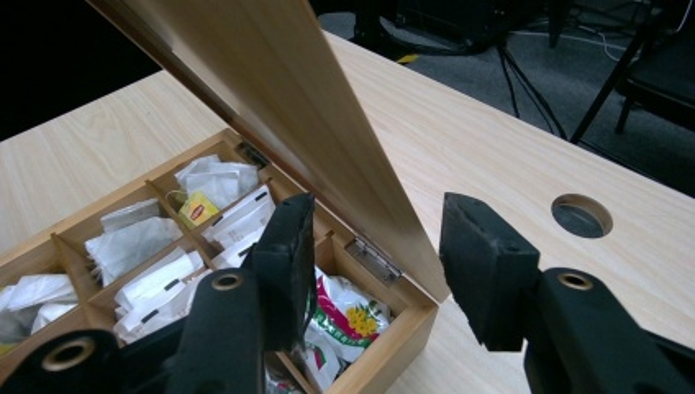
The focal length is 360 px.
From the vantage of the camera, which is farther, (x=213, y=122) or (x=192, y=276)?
(x=213, y=122)

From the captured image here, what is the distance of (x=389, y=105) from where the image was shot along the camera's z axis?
1.437ft

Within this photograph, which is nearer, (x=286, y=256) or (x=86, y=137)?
(x=286, y=256)

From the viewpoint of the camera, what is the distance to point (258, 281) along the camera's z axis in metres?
0.070

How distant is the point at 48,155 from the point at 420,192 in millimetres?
437

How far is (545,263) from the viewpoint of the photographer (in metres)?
0.292

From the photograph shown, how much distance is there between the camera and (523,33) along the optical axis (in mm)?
1752

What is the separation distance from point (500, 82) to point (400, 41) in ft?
1.648

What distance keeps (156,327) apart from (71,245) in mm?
109

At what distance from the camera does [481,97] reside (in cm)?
145.6

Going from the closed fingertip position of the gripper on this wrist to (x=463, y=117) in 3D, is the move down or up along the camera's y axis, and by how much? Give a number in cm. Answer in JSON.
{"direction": "up", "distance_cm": 9.9}

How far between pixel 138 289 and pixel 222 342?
211 millimetres

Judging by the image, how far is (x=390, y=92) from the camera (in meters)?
0.456

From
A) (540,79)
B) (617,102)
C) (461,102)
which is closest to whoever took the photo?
(461,102)

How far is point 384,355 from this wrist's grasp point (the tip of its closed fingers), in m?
0.104

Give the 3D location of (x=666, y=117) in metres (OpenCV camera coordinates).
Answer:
(0.711, -0.176, 0.787)

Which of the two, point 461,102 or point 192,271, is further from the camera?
point 461,102

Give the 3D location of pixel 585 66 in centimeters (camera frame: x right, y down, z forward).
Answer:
(104.9, -57.0, 154.9)

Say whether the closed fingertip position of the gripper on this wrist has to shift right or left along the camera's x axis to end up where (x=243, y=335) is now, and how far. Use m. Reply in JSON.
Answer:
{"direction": "left", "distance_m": 0.025}

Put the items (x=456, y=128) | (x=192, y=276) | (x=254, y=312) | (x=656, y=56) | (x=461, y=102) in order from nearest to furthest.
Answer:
(x=254, y=312), (x=192, y=276), (x=456, y=128), (x=461, y=102), (x=656, y=56)

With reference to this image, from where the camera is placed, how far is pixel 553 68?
155.3cm

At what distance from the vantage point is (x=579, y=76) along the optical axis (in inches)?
59.28

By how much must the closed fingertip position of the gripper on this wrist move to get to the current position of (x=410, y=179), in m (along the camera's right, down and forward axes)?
(0.055, -0.023, 0.247)

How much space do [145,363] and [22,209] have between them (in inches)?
16.96

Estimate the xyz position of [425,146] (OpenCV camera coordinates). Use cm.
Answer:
(8.6, -5.4, 38.8)

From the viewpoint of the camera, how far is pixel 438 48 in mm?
1680

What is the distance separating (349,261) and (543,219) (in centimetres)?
19.8
